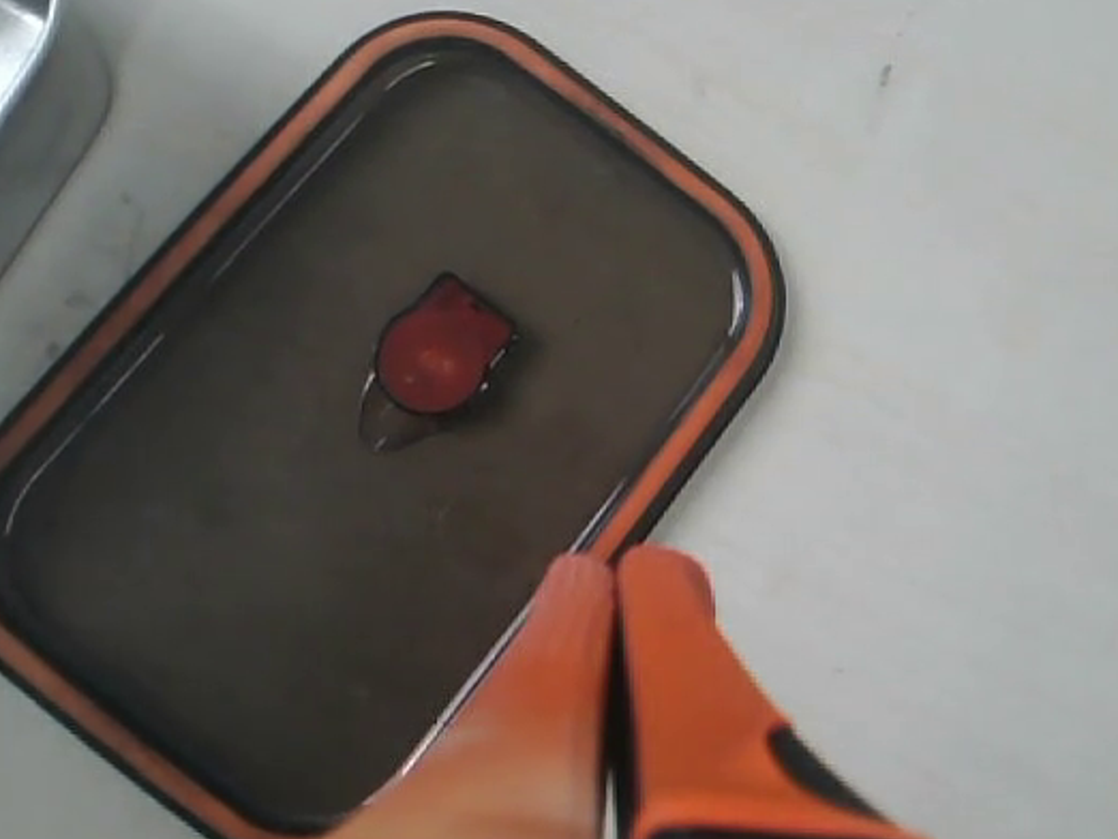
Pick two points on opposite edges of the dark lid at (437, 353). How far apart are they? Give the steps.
True size ≈ 22.5 cm
Edges: (85, 740), (643, 127)
Size in pixels = sqrt((643 - 85)^2 + (740 - 127)^2) = 829 px
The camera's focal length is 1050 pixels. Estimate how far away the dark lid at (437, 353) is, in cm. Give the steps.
Distance = focal length * true size / size in pixels = 1050 * 22.5 / 829 = 28.5 cm
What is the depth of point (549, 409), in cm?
30.6
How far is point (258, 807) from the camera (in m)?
0.280
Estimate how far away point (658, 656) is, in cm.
9.2
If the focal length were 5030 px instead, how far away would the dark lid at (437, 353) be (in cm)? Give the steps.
Distance = focal length * true size / size in pixels = 5030 * 22.5 / 829 = 136.5 cm
